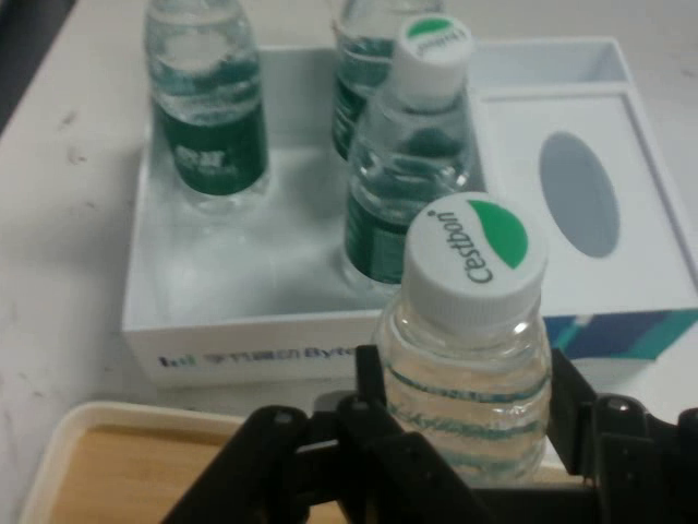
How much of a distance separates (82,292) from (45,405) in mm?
74

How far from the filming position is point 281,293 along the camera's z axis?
1.376 feet

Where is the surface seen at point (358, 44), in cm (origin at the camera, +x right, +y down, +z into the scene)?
(0.5, -11.6, 35.2)

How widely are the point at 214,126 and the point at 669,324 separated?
0.887ft

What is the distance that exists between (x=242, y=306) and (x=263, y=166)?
92mm

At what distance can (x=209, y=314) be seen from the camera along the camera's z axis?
0.410m

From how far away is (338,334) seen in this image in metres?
0.344

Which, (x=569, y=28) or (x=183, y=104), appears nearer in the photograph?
(x=183, y=104)

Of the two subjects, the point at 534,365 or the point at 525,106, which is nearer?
the point at 534,365

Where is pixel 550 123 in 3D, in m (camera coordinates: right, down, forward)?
(0.123, -0.084, 0.407)

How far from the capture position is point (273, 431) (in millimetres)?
125

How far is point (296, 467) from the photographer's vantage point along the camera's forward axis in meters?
0.126

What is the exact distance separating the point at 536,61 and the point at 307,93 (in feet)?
0.515

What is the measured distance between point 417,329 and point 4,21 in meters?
0.736

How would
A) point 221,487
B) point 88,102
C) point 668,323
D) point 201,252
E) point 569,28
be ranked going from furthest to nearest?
point 569,28
point 88,102
point 201,252
point 668,323
point 221,487

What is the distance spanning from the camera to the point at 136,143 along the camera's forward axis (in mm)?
485

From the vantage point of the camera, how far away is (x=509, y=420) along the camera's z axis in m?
0.162

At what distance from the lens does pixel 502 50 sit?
1.440 ft

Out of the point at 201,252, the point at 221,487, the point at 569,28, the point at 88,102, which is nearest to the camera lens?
the point at 221,487

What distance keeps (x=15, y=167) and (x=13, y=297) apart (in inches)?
4.25

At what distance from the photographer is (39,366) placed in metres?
0.393

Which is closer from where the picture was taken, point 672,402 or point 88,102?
point 672,402

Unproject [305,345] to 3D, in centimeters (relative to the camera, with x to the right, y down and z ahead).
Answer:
(-2.3, 4.5, 35.2)
